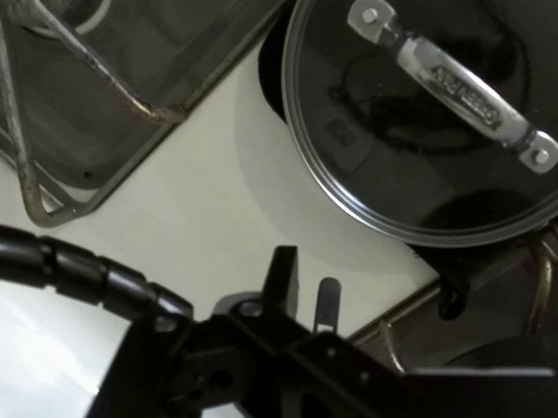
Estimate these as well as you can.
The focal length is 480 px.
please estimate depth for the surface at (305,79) 25.0 cm.
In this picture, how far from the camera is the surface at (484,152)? 23.5 cm.
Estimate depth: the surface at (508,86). 21.8 cm.
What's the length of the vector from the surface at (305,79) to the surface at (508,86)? 10.1 cm.
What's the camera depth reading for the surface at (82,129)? 30.7 cm.
